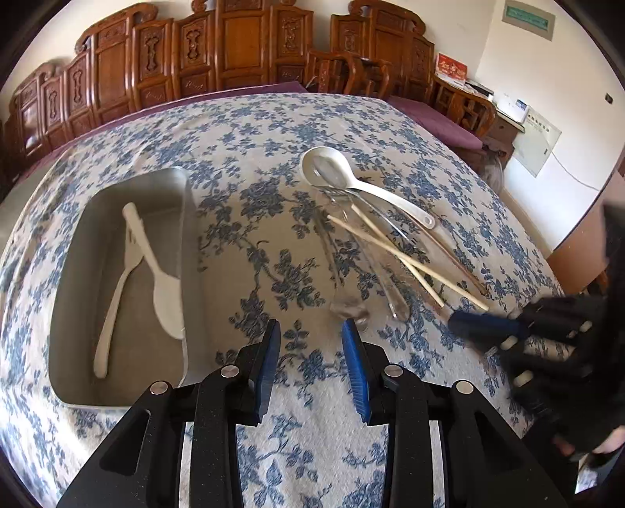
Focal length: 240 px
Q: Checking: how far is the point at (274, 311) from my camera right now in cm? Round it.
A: 18
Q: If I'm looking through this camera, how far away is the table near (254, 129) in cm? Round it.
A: 36
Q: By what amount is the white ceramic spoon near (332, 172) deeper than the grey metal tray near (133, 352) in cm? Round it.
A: 13
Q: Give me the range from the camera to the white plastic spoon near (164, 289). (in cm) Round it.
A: 17
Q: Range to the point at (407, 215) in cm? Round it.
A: 27
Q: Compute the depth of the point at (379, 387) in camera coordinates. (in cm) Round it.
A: 7
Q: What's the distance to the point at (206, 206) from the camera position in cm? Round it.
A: 24
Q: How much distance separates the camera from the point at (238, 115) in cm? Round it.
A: 40
